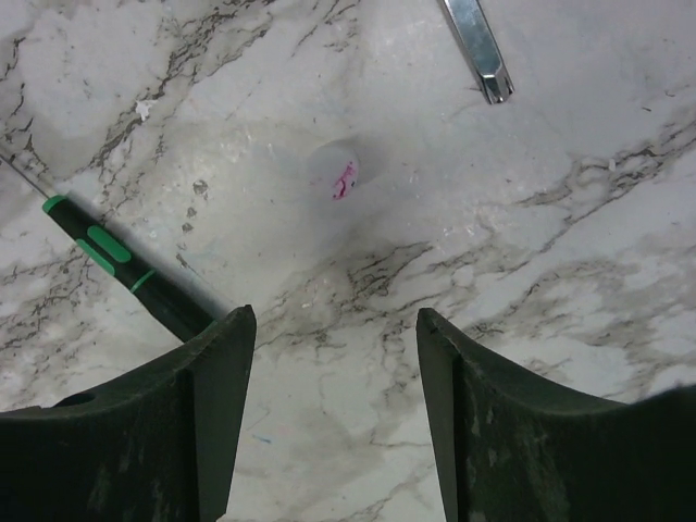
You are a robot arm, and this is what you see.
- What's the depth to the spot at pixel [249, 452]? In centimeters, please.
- Around 22.8cm
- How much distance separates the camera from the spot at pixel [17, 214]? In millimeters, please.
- Around 188mm
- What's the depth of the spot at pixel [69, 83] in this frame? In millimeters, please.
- Around 168mm
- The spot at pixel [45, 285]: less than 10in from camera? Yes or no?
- Yes
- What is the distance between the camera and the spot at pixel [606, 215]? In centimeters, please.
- Around 17.8cm
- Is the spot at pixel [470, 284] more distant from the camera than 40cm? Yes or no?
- No
